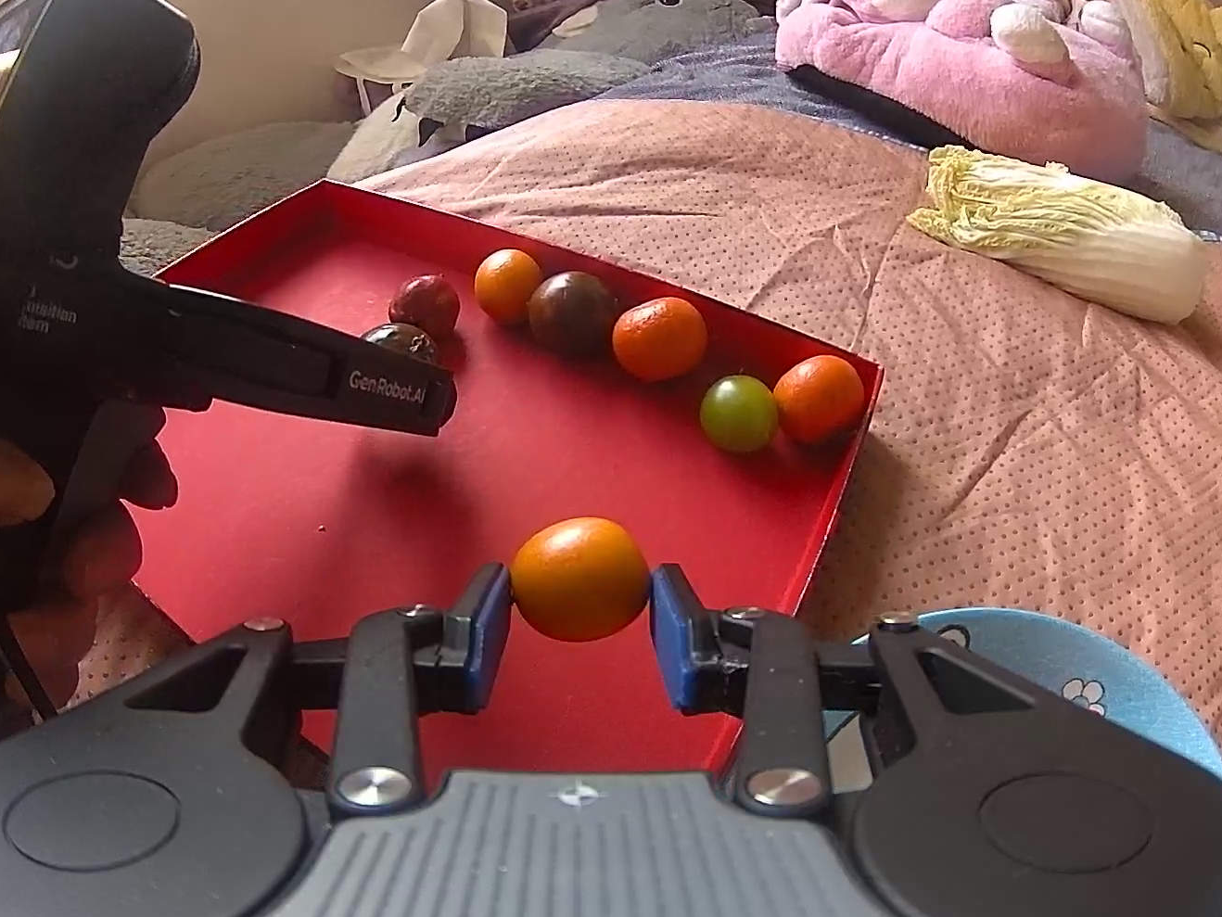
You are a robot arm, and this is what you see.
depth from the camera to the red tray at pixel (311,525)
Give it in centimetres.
About 25 centimetres from the camera.
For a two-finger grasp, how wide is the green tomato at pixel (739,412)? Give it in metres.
About 0.03 metres.
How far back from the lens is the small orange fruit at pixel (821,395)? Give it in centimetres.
26 centimetres.
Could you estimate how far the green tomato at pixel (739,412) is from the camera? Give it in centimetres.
I'd estimate 26 centimetres.
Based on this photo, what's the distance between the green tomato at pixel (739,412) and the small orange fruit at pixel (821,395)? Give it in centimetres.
About 3 centimetres apart.
